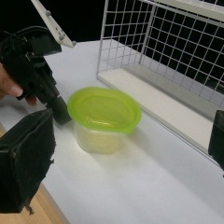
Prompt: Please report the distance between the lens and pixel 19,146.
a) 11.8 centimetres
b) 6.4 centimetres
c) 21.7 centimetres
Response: b

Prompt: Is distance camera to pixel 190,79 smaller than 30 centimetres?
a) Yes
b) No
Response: b

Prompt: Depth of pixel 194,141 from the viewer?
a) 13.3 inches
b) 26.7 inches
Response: a

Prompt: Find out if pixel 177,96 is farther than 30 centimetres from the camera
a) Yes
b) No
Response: a

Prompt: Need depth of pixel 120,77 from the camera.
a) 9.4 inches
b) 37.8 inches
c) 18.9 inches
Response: c

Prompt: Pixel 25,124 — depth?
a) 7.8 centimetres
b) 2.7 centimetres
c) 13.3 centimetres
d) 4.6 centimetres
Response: a

